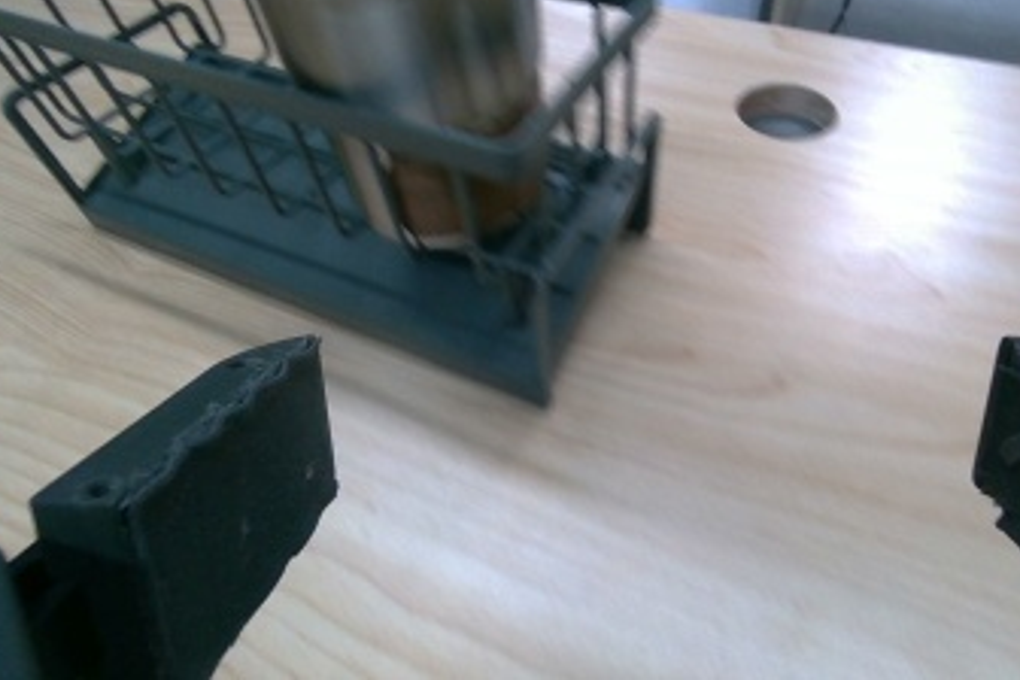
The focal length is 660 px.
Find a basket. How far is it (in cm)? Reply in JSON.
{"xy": [180, 168], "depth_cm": 27.8}
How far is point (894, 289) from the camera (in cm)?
25.2
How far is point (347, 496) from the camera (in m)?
0.206
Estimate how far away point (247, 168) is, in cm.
27.4
